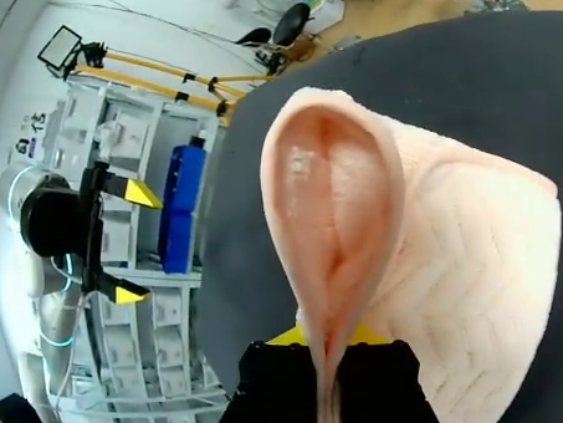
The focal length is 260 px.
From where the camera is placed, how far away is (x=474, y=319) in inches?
4.88

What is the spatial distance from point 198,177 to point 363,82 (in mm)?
1537

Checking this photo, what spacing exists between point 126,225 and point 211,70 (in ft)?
4.401

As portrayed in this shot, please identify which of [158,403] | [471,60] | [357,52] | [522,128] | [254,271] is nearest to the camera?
[522,128]

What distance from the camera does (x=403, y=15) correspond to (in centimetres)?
103.1

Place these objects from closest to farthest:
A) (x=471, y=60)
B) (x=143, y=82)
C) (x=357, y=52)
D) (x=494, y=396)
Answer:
(x=494, y=396), (x=471, y=60), (x=357, y=52), (x=143, y=82)

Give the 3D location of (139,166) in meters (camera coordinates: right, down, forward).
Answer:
(-1.001, -0.321, 1.621)

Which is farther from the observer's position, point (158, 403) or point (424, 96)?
point (158, 403)

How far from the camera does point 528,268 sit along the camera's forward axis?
0.108 m

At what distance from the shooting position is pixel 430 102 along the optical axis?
197mm

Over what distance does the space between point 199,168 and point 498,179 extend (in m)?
1.697

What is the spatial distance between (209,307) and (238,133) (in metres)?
0.422

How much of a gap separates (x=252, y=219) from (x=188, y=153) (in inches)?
53.21

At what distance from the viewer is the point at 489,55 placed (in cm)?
14.5

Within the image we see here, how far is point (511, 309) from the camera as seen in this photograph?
0.111 meters

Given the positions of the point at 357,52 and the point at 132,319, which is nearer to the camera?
the point at 357,52

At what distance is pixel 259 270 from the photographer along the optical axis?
413 mm

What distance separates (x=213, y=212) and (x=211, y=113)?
4.216ft

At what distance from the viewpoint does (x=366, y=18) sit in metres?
1.264

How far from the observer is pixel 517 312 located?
10.7cm

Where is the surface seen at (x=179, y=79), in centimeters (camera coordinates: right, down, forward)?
(-84.8, -103.6, 177.9)

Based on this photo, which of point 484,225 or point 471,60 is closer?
point 484,225

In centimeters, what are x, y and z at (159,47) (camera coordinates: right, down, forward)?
(-102.5, -127.4, 161.2)
